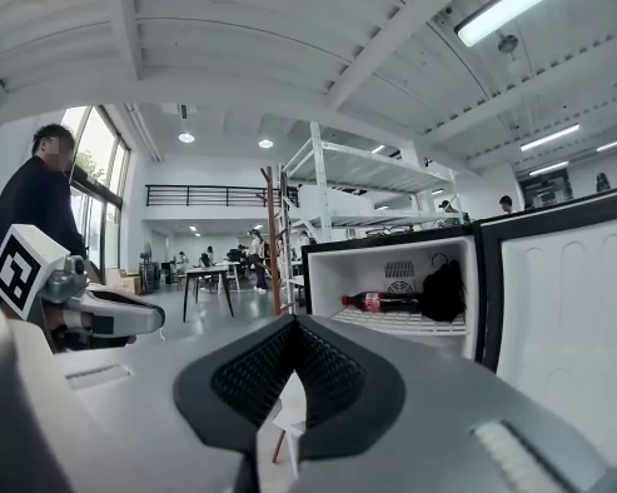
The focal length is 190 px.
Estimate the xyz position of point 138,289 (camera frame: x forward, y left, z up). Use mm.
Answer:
(3931, 4437, -1267)

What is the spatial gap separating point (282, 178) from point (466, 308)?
1508mm

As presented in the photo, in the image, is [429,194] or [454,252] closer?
[454,252]

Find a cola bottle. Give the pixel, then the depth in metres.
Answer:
[383, 303], 0.524 metres

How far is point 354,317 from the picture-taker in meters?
0.545

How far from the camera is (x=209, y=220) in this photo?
588.5cm

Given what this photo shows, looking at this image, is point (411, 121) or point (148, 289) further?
point (148, 289)

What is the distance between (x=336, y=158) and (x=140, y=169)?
7.074 metres

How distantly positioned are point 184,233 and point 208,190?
5.543 ft

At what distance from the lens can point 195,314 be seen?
272.2 centimetres

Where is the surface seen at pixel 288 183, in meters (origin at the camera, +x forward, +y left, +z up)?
(1.584, 0.174, 0.553)

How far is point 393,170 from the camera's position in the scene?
1509 mm

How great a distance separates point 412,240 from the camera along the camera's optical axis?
0.356 meters

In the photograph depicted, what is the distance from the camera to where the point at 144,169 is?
16.363 feet

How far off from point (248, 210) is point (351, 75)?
17.548 feet

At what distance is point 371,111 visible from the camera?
2.061 metres

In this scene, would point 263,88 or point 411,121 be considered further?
point 411,121

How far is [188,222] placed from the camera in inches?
224.92
